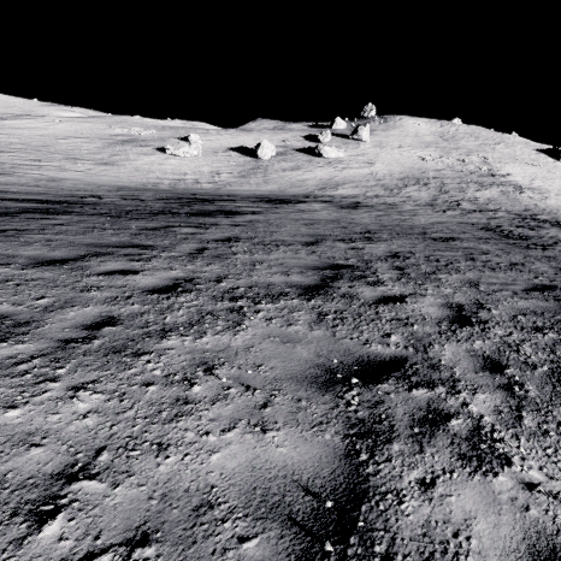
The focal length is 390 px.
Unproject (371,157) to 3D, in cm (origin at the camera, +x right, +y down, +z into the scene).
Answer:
(1152, -1559, 4791)

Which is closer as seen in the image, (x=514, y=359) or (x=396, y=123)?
(x=514, y=359)

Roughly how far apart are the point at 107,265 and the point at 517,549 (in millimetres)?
6063

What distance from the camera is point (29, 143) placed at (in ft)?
126

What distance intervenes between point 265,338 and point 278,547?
2295 mm

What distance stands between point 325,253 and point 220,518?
7.17 metres

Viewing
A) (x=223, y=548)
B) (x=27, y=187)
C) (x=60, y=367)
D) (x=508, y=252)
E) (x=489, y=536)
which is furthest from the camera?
(x=27, y=187)

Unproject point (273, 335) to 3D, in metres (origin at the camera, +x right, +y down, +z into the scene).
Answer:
(-0.07, 0.59, 4.23)

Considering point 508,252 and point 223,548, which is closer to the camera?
point 223,548

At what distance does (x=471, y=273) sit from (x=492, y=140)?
234ft

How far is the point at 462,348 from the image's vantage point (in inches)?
170

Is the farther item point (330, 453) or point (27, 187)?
point (27, 187)

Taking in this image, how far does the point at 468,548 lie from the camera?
2012 millimetres

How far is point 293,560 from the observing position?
74.4 inches

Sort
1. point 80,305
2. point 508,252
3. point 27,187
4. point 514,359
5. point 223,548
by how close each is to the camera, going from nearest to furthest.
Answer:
point 223,548, point 514,359, point 80,305, point 508,252, point 27,187

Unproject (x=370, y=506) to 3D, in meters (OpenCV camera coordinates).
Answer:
(0.52, 1.29, 2.21)

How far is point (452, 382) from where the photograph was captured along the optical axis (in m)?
3.57

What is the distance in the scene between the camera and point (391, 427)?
9.45 feet

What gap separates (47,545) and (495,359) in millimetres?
4124

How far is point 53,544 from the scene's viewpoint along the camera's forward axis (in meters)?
1.88

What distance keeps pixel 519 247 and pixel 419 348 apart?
1065cm

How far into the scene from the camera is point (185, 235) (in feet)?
31.4

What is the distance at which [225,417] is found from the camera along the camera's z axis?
112 inches
